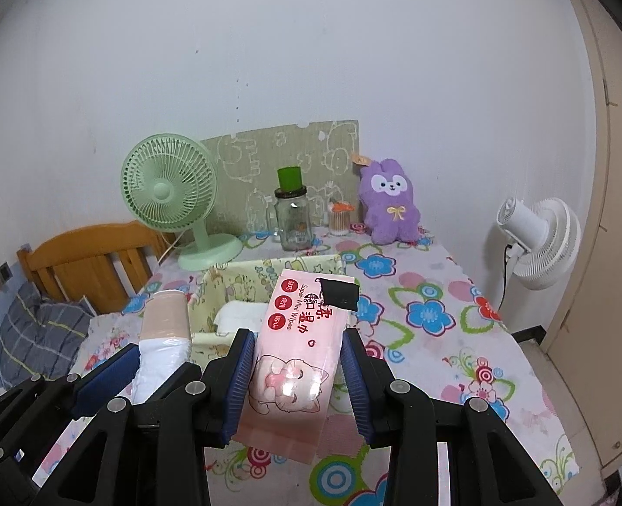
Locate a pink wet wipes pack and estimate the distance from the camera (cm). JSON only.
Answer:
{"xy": [299, 354], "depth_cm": 11.1}

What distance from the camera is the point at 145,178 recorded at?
0.437m

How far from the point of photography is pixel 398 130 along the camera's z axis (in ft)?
2.054

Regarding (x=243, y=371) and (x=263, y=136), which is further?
(x=263, y=136)

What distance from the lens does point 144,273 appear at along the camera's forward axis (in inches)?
30.02

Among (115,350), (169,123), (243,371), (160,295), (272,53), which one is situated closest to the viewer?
(243,371)

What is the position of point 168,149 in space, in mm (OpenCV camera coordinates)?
(-265, -200, 427)

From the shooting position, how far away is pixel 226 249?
629 millimetres

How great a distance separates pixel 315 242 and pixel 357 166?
0.763ft

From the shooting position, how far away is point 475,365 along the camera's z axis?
0.922ft

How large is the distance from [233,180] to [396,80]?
0.510 m

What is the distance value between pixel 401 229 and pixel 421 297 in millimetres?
211

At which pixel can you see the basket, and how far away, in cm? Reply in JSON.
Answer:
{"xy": [251, 275], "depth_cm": 38.8}

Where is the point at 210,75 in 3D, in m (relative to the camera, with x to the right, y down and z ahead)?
(-0.249, -0.460, 0.543)

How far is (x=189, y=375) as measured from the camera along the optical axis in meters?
0.102

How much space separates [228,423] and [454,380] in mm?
307

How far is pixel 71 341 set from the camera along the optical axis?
0.595 m

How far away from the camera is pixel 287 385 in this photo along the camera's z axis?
0.346 feet

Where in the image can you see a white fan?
[539,240]

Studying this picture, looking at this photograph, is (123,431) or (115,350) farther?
(115,350)
